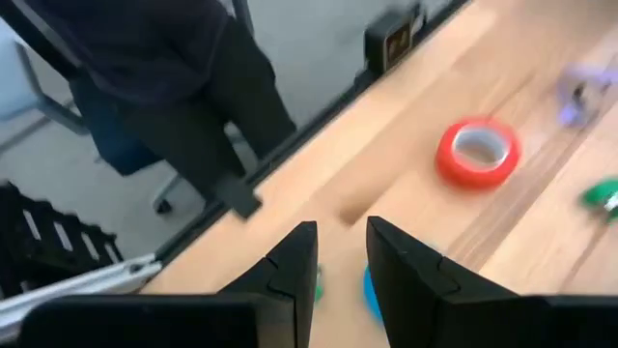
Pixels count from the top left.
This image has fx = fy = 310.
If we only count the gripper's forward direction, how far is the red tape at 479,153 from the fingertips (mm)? 166 mm.
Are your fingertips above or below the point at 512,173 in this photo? Below.
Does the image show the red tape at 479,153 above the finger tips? Yes.
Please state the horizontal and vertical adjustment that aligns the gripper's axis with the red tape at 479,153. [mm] 137 mm to the right, then 21 mm down.
